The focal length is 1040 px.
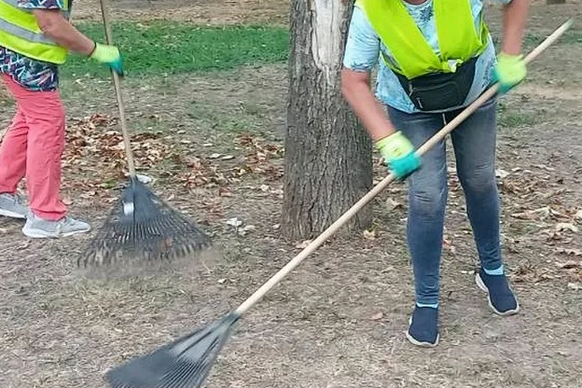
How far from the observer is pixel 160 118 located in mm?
8202

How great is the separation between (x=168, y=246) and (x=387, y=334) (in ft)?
4.19

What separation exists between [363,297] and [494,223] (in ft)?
2.20

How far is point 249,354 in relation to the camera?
4.00m

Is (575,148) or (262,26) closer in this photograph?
(575,148)

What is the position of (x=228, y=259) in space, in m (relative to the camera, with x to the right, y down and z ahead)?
(-0.30, 0.31, 5.00)

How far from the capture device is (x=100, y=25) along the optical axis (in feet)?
47.6

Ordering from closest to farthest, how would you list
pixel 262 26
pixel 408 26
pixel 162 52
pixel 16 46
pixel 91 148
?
pixel 408 26
pixel 16 46
pixel 91 148
pixel 162 52
pixel 262 26

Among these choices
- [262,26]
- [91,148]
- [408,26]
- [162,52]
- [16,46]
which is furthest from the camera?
[262,26]

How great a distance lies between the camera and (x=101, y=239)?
16.2 ft

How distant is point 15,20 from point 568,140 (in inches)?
173

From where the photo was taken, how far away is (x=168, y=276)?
4.79 meters

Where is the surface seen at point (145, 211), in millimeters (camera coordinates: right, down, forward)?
(-709, 84, 5036)

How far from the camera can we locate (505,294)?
4.41 metres

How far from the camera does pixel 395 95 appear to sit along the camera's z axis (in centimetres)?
397

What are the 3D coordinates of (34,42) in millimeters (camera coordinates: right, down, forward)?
(-1219, -718, 4856)

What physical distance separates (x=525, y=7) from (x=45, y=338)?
225cm

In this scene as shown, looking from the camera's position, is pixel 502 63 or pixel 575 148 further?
pixel 575 148

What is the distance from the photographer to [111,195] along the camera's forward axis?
19.9 feet

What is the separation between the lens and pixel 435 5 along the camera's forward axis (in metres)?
3.66

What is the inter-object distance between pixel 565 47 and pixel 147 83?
17.8 feet

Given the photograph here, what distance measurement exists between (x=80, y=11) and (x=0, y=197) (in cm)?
1249

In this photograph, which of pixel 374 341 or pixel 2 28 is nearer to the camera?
pixel 374 341
